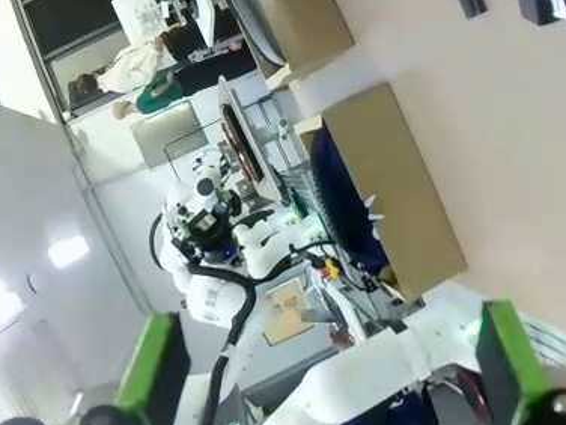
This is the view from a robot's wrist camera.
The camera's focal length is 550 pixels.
Find the depth of the spot at pixel [79, 186].
234.4 inches.
Guess how far the spot at pixel [541, 157] is from the lens.
14.6 inches.
I'm trying to tell which is farther from the camera, the spot at pixel [41, 190] or the spot at pixel [479, 121].
The spot at pixel [41, 190].
Work out how far the spot at pixel [246, 296] is from the camera's viewpoint.
41.3 inches.
how far is the spot at pixel [41, 190] from the spot at pixel [77, 3] in real life
95.1 inches.
Does the gap between the lens and the spot at pixel [77, 3] exceed 130 inches? Return a boolean.
True
Tell me the distance from the viewpoint to the spot at pixel [226, 354].
41.2 inches.
